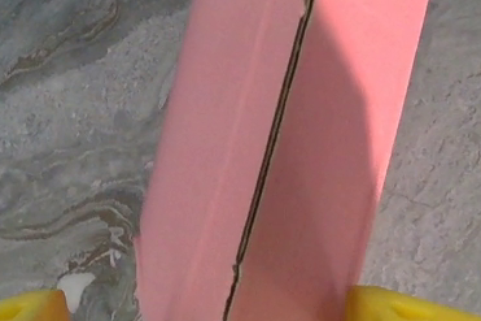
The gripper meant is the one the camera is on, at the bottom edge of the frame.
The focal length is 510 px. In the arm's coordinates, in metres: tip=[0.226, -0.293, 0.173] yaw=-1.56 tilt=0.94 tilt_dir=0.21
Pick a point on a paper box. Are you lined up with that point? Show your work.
Paper box: at (293, 125)
Where the gripper would land, going straight down: (202, 317)
Error right in the picture ≈ 0.021 m
Error up in the picture ≈ 0.029 m
Picture right, in the arm's axes = (cos(yaw), sin(yaw)) = (cos(-1.56), sin(-1.56)) = (0.011, -1.000)
Picture up, in the arm's axes = (-sin(yaw), cos(yaw)) = (1.000, 0.011)
Move = error right × picture right + error up × picture up = 0.021 × (0.011, -1.000) + 0.029 × (1.000, 0.011) = (0.029, -0.021) m
Target = tip + move = (0.226, -0.293) + (0.029, -0.021) = (0.255, -0.314) m
Distance to move = √(0.029² + (-0.021)²) = 0.036 m
Lined up (within 0.02 m)? 0.036 ≥ 0.02, so no
